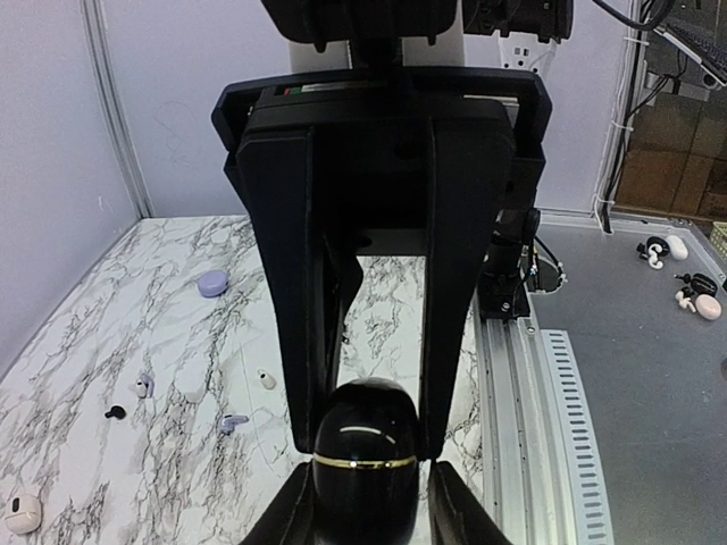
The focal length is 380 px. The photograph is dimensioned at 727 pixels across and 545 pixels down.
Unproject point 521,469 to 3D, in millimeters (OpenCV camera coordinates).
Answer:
(146, 182, 319)

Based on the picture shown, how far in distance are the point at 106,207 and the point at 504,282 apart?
0.805m

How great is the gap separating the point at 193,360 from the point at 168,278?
20.6 centimetres

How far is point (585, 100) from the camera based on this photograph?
21.69 inches

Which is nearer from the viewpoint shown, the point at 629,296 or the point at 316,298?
the point at 316,298

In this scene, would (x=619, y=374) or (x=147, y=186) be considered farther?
(x=147, y=186)

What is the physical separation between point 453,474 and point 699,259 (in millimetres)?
777

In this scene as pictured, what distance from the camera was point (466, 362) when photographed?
425mm

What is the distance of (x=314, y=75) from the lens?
0.327ft

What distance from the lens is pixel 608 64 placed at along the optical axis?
0.501 meters

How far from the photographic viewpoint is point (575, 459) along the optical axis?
0.319 m

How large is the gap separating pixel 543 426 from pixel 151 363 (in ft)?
1.573

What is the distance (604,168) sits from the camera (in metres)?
0.616

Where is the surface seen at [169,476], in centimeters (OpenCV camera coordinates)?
(-20.6, 20.1, 32.2)

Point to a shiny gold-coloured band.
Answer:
(366, 464)

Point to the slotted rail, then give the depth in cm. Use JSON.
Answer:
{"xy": [562, 455], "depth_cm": 32.4}

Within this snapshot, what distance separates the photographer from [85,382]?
41.4cm

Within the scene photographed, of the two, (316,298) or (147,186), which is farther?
(147,186)

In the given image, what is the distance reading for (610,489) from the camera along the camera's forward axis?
286mm
